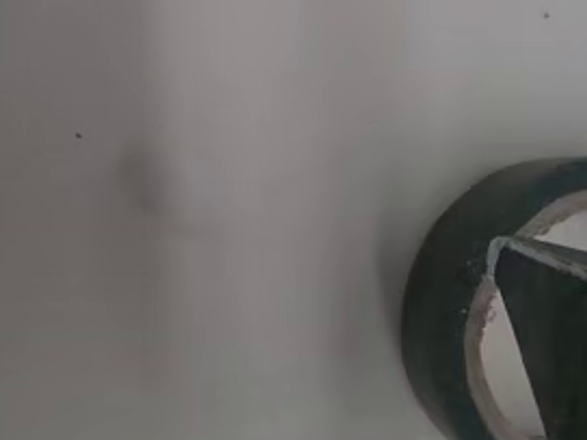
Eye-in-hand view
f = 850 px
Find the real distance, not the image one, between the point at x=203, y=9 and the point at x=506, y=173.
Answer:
5.1 cm
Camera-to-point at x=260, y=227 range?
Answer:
12.8 cm
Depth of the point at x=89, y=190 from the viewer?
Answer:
12.3 cm
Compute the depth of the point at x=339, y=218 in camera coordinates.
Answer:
13.0 cm
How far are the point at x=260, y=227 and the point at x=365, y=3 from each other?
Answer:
3.7 cm
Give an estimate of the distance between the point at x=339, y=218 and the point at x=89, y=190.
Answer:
3.8 cm
